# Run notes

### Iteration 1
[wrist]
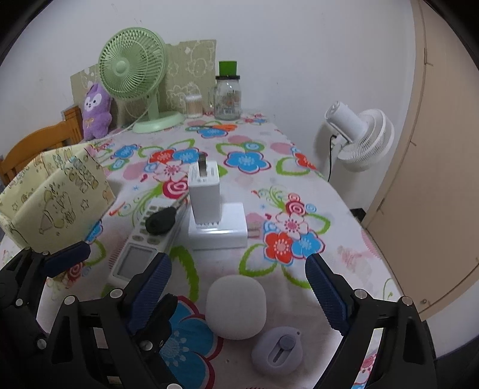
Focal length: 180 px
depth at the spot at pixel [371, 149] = 47 cm
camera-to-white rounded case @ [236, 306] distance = 12 cm

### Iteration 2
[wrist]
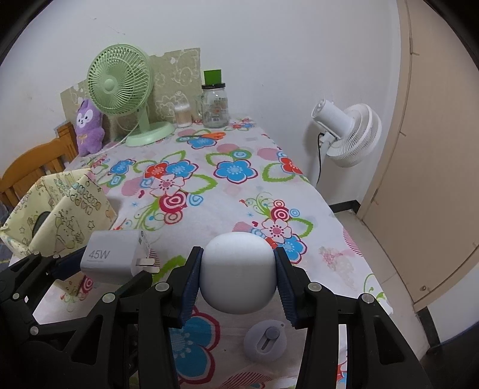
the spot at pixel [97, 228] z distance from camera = 21 cm
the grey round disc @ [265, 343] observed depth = 13 cm
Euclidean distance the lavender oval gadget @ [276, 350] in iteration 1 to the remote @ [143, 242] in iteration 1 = 15 cm
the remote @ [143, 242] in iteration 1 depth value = 16 cm
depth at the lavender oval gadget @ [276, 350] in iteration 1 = 10 cm
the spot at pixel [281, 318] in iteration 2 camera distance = 15 cm
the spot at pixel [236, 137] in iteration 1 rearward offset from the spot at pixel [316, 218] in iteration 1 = 19 cm
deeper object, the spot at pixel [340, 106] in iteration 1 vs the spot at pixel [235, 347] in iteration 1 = the spot at pixel [340, 106] in iteration 1
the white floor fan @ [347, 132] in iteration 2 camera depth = 55 cm
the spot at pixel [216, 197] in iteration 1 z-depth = 15 cm
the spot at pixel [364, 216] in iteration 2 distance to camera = 113 cm
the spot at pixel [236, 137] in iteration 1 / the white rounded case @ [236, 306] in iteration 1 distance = 36 cm
